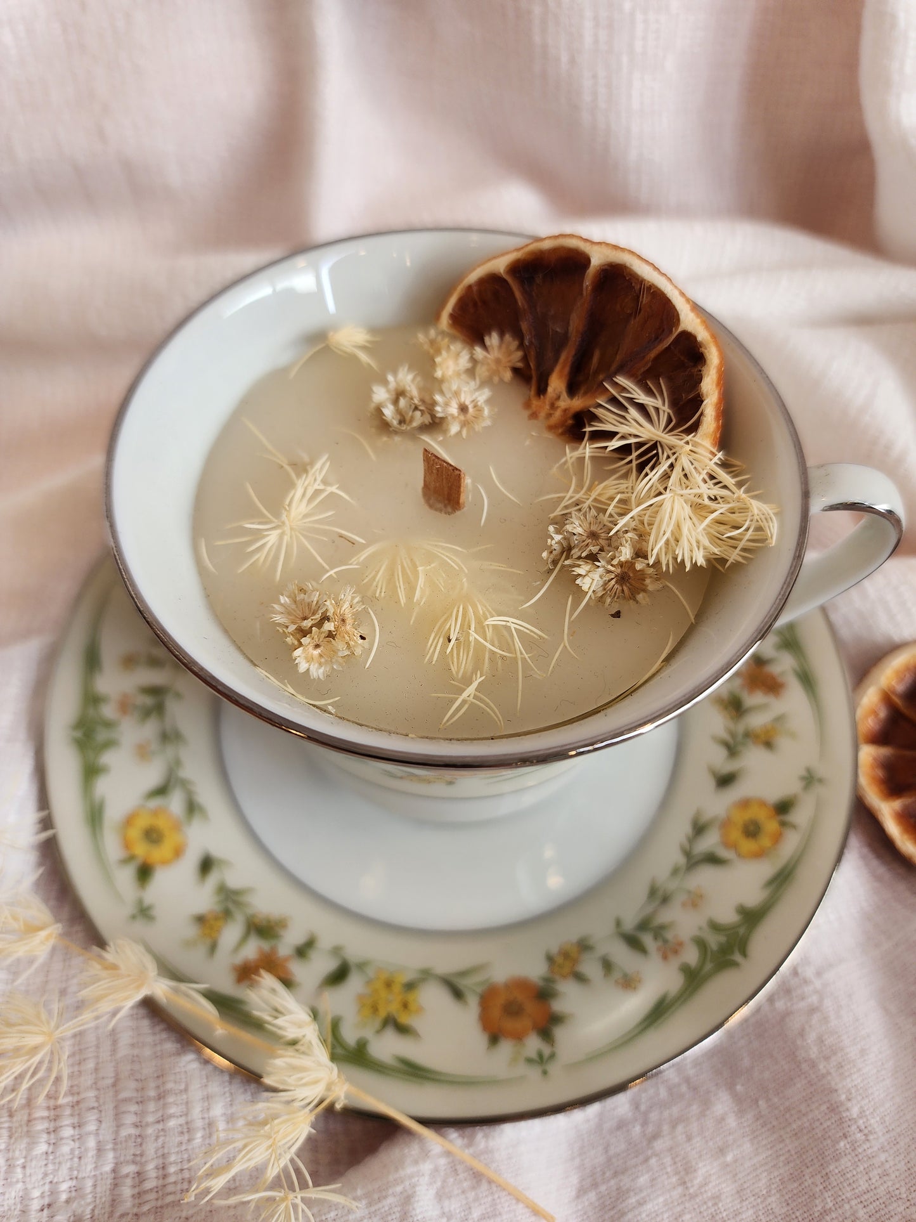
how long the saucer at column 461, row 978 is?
4.7 in
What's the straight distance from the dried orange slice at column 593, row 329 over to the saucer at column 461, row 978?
4.0 in
